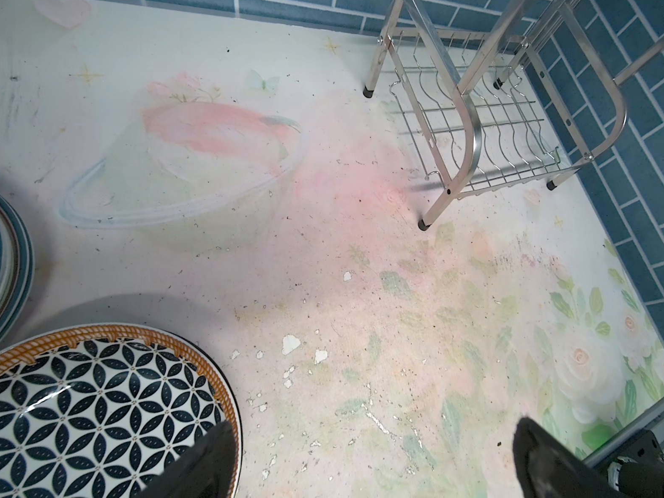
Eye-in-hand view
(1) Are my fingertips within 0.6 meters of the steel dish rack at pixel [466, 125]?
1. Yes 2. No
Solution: 1.
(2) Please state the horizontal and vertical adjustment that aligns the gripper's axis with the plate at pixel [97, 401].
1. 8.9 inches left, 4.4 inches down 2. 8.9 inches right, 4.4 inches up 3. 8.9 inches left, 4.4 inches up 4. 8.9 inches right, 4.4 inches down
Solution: 1.
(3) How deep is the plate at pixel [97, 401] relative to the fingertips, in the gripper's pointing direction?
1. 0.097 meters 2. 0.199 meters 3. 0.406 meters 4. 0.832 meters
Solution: 1.
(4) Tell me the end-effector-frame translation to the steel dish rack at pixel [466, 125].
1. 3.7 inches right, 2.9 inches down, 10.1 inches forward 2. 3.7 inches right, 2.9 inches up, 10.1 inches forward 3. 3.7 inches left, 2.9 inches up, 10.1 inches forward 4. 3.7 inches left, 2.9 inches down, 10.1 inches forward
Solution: 2.
